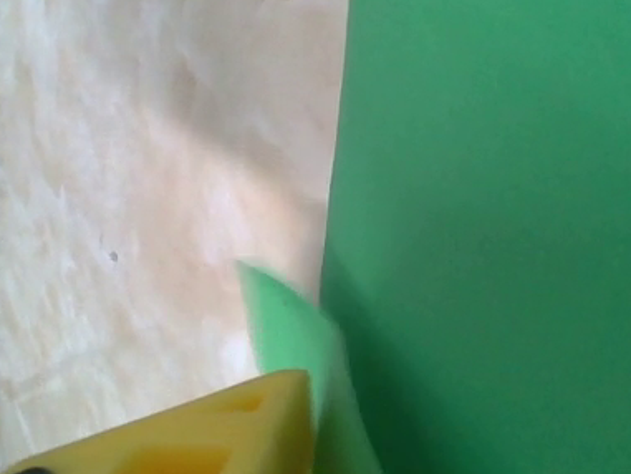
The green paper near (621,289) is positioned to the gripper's right.
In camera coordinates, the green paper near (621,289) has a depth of 77 millimeters.
